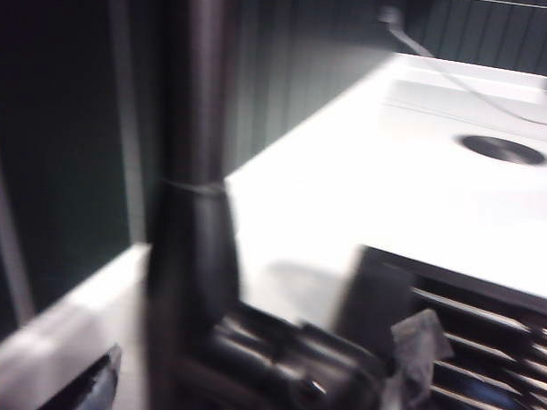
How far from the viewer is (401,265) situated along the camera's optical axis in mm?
358

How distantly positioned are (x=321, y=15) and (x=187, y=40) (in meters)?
0.443

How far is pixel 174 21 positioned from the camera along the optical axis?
0.115 metres

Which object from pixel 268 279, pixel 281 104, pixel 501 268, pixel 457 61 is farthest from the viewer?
pixel 457 61

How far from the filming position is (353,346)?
14.7cm

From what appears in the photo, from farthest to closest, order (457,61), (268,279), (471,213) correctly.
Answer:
(457,61)
(471,213)
(268,279)

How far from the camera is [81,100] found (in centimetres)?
18.3

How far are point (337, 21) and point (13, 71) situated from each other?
530 millimetres

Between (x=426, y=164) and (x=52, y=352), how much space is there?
0.584m

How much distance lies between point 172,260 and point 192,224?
0.054 ft

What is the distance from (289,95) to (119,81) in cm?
28.1

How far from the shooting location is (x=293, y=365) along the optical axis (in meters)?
0.139

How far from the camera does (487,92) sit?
134.5cm

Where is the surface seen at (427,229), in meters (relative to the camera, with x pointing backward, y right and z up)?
(-0.438, 0.167, -0.027)

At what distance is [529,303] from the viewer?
0.331 m

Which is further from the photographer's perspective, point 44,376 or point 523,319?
point 523,319

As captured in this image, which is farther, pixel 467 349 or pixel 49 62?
pixel 467 349

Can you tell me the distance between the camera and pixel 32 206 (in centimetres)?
17.2

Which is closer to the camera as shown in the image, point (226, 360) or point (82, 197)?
point (226, 360)

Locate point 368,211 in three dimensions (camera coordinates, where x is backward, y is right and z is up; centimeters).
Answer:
(-46.1, 10.8, -0.8)

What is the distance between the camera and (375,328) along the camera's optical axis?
280 mm

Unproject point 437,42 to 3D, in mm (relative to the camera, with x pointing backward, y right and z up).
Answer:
(-1689, 682, 677)

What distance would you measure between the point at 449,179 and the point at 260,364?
0.523 metres
